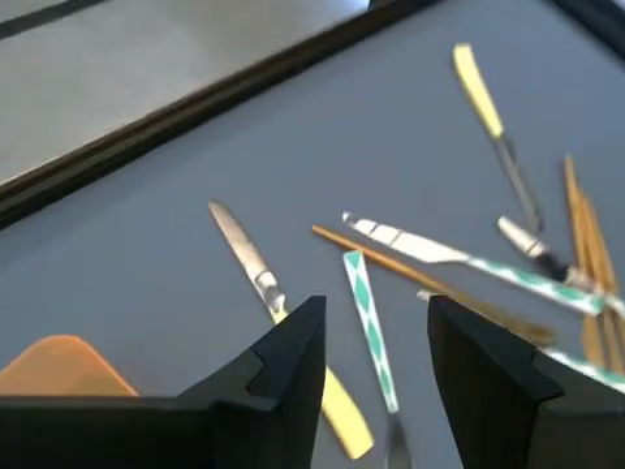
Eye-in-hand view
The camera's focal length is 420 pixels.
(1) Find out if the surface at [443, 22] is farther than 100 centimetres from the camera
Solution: no
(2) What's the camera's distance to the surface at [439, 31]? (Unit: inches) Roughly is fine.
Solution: 18
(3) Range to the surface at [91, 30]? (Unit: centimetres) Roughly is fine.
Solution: 40
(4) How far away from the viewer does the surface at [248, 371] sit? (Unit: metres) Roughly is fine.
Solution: 0.07
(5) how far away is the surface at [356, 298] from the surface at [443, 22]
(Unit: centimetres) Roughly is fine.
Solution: 35
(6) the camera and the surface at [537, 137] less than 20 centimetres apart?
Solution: no
